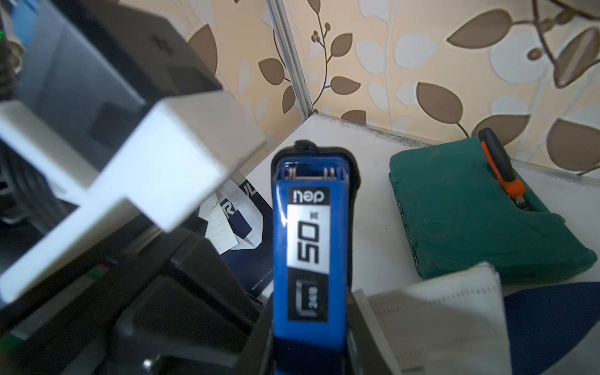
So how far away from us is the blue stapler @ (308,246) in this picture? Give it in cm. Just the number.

8.3

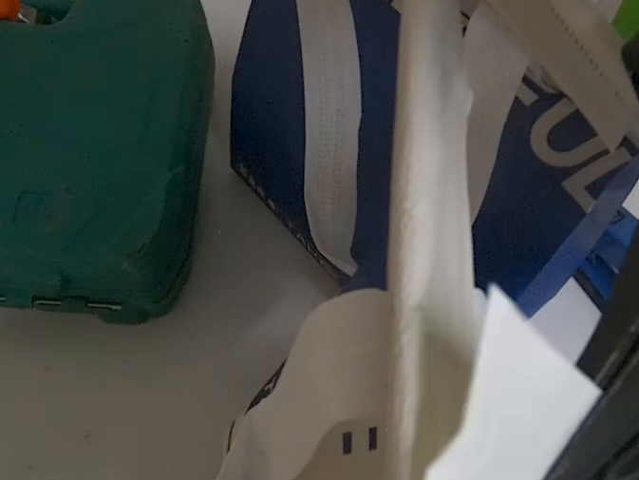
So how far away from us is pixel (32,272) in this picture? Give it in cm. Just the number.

32.8

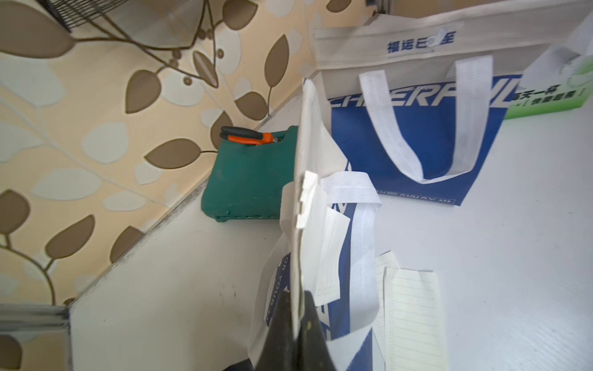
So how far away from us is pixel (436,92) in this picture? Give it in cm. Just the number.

22.2

